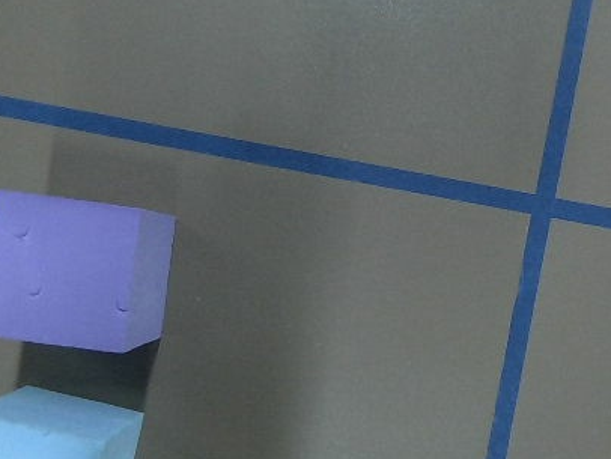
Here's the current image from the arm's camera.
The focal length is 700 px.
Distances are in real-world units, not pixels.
distance from pixel (477, 261) to pixel (438, 80)?
approximately 9.2 centimetres
What is the direct line distance between pixel (133, 27) and pixel (100, 109)?
approximately 4.3 centimetres
distance camera pixel (246, 148)
approximately 35.0 centimetres
